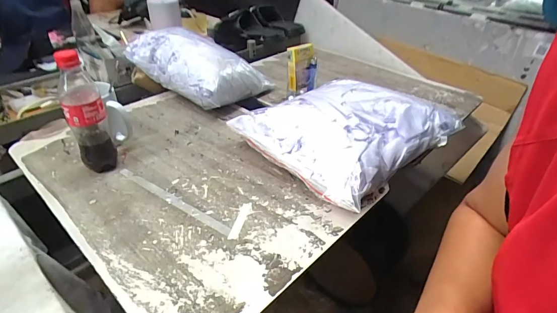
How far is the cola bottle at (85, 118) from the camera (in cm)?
53.8
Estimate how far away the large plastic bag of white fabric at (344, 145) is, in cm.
64.3
